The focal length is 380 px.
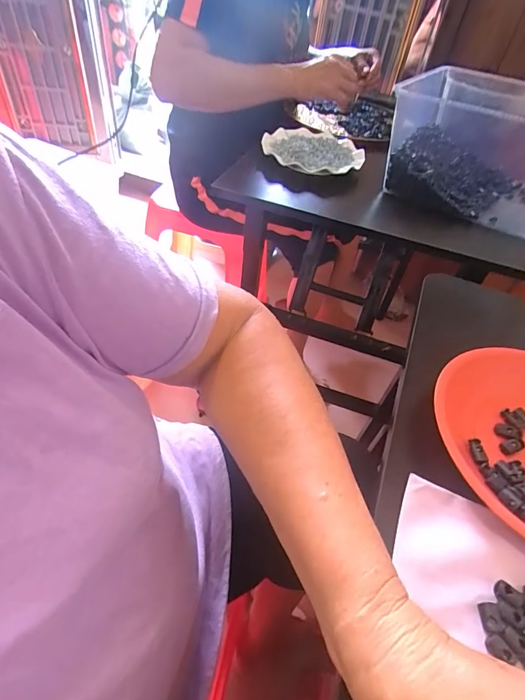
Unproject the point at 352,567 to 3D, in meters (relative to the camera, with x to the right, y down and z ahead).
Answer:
(0.043, 0.103, 0.181)

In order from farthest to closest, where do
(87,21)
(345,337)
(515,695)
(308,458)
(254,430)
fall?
(87,21) → (345,337) → (254,430) → (308,458) → (515,695)

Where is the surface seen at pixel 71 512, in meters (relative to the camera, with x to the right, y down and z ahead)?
(-0.094, 0.080, 0.188)

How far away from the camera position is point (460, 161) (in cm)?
69.6

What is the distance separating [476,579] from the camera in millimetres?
246

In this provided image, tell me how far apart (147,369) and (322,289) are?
52.8cm

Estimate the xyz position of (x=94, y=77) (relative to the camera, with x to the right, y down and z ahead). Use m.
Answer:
(-0.766, -1.243, 1.739)

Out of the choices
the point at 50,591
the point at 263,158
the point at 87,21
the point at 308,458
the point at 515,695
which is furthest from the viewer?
the point at 87,21

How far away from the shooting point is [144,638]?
0.229 m

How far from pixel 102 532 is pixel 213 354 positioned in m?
0.134

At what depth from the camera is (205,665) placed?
0.355 metres

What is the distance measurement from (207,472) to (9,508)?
11.69 inches

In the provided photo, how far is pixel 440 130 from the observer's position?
29.13 inches

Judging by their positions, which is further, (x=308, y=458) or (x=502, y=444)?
(x=502, y=444)

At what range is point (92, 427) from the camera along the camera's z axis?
203 mm

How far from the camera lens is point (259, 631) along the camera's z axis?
74.4 centimetres

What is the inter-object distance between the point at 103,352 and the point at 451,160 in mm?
716

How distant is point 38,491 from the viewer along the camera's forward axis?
177 millimetres

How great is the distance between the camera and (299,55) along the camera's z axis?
894 mm

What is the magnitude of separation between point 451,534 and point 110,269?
0.280 metres

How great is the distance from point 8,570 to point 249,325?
197mm

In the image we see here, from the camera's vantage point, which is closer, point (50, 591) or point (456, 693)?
point (456, 693)

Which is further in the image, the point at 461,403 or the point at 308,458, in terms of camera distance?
the point at 461,403
